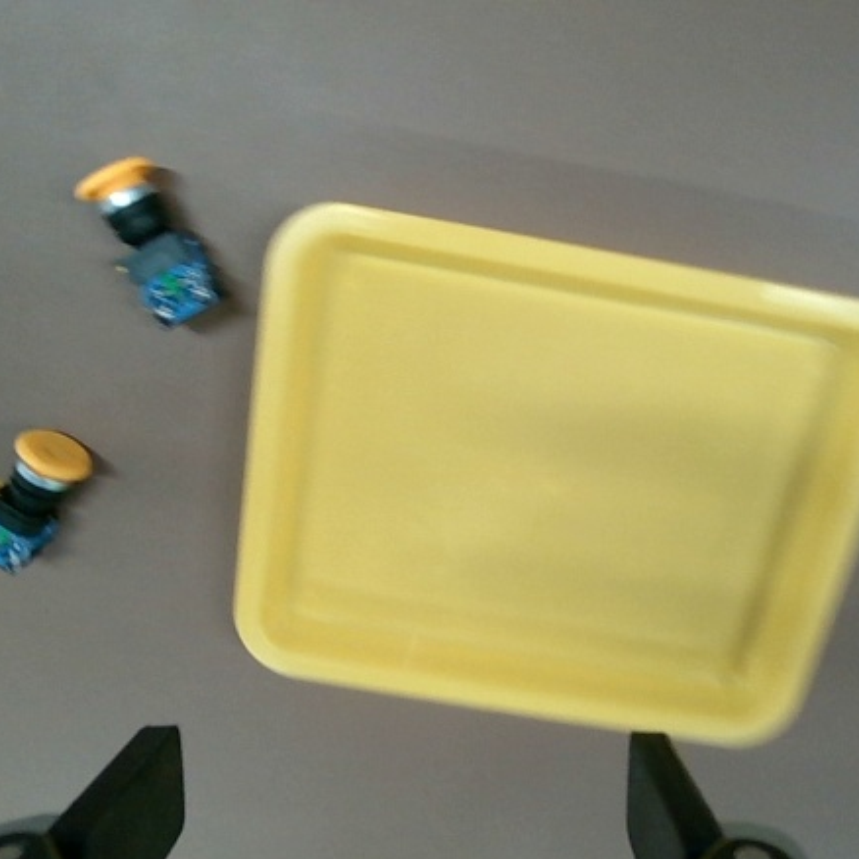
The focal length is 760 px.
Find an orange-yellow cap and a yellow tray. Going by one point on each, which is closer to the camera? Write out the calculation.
Orange-yellow cap: pixel (130, 171), depth: about 35.9 cm
Yellow tray: pixel (565, 481), depth: about 43.4 cm
Compare the depths: 35.9 < 43.4
Answer: orange-yellow cap
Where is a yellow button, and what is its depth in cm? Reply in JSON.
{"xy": [51, 452], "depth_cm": 40.8}
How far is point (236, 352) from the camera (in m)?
0.415
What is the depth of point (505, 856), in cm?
50.9
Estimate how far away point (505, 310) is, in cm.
40.6
